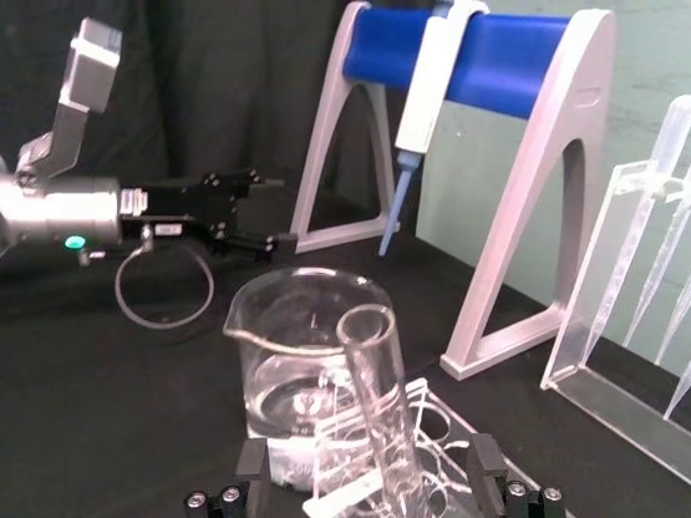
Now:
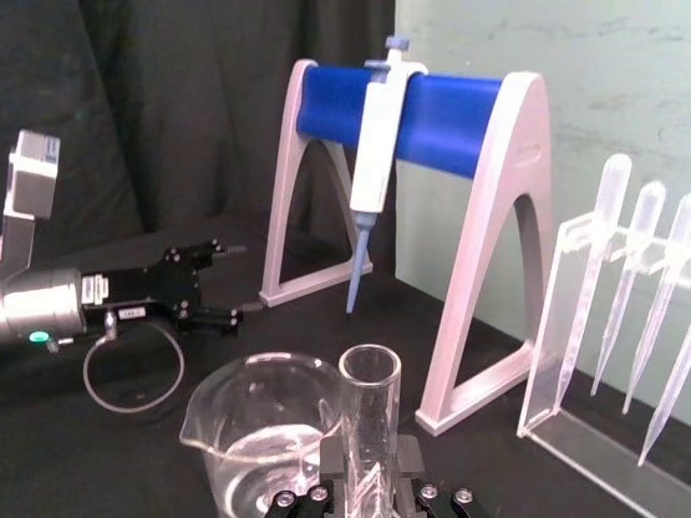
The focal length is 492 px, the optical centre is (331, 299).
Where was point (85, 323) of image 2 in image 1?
[121, 234]
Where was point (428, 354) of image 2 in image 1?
[453, 309]
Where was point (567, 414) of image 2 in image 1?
[591, 372]
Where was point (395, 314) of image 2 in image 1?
[420, 271]
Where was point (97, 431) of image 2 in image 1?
[121, 346]
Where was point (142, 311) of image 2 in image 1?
[178, 229]
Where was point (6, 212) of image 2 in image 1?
[62, 101]
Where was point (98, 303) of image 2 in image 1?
[137, 214]
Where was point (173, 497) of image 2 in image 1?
[196, 410]
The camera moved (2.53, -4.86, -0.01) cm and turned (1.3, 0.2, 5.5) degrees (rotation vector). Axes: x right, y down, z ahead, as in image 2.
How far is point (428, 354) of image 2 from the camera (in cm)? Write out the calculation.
Same point in image 1: (453, 309)
Lens distortion: small
With the camera's turn undone = (453, 309) rotated by (-1.3, -0.2, -5.5) degrees = (452, 308)
Disparity in y = 308 - 354 = -46 px
Pixels from centre = 308 - 299 = 9 px
Depth = (focal length * move down - pixels from centre * move ahead) / disparity = (492 * (-4.86) - 9 * (-0.01)) / (-46) = (-2391.12 - (-0.09)) / (-46) = -2391.03 / (-46) = 52.0 cm
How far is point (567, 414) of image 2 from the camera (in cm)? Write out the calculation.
Same point in image 1: (591, 372)
Lens distortion: small
With the camera's turn undone = (591, 372) rotated by (-1.3, -0.2, -5.5) degrees = (596, 358)
Disparity in y = 358 - 414 = -56 px
Pixels from centre = 358 - 299 = 59 px
Depth = (focal length * move down - pixels from centre * move ahead) / disparity = (492 * (-4.86) - 59 * (-0.01)) / (-56) = (-2391.12 - (-0.59)) / (-56) = -2390.53 / (-56) = 42.7 cm
